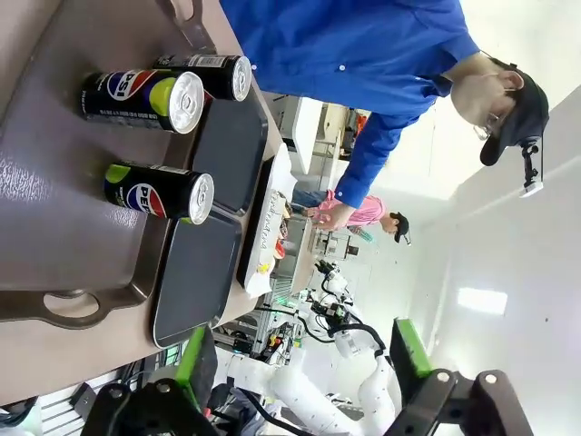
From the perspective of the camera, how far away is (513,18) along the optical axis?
1937 mm

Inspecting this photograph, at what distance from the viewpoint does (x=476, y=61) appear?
1.981 feet

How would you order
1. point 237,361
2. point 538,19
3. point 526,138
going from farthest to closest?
1. point 538,19
2. point 237,361
3. point 526,138

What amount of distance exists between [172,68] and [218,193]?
1.106 ft

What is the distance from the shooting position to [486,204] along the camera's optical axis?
12.086 feet

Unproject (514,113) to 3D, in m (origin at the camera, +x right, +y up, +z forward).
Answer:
(0.492, 0.239, 0.578)

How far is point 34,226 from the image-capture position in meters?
0.237

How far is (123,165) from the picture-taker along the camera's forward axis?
32.0 cm

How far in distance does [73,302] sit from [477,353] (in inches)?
158.54

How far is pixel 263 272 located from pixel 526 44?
9.893 ft

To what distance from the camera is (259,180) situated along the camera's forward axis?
0.867 meters

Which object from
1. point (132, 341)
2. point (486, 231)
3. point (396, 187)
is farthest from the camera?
point (396, 187)

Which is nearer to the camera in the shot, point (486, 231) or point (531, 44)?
point (531, 44)

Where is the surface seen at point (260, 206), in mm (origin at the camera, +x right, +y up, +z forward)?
(-82, 43, 891)

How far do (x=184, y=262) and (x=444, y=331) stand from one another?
438.2cm

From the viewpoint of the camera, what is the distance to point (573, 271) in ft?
6.671

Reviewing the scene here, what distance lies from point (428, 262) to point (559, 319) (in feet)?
9.007

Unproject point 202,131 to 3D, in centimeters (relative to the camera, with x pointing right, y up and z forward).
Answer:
(-14.8, 15.4, 53.0)

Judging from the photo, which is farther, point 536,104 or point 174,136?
point 536,104

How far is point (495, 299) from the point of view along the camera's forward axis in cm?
313.8

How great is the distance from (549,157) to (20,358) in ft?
12.524

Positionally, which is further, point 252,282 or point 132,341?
point 252,282

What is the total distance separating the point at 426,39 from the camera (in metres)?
0.589
